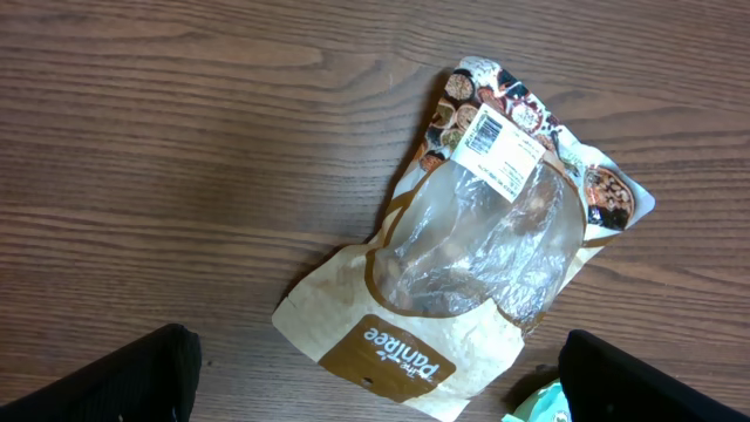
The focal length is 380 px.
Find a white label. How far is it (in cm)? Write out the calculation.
Pixel: (498, 145)
Endpoints: (466, 130), (528, 175)
Size in pixels = √((528 − 466)² + (175 − 130)²) = 77 px
Actual size ≈ 4.4 cm
Depth = focal length × actual size / size in pixels = 380 × 4.4 / 77 = 21.7 cm
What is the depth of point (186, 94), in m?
0.246
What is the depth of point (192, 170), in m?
0.250
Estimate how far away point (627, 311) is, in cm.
29.0
